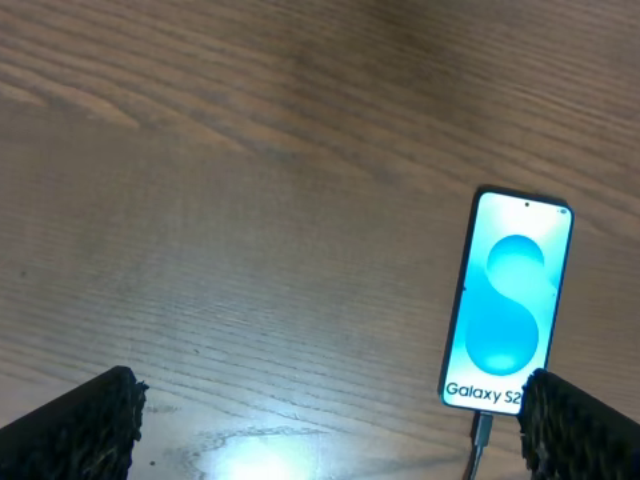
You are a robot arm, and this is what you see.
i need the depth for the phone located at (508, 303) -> 30.3 cm
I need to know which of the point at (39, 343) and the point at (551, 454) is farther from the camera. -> The point at (39, 343)
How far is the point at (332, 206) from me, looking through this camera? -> 30.1 cm
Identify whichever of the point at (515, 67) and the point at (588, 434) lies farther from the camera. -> The point at (515, 67)
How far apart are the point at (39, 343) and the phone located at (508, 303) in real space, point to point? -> 32.0 cm
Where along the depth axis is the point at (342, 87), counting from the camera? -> 30.0 cm
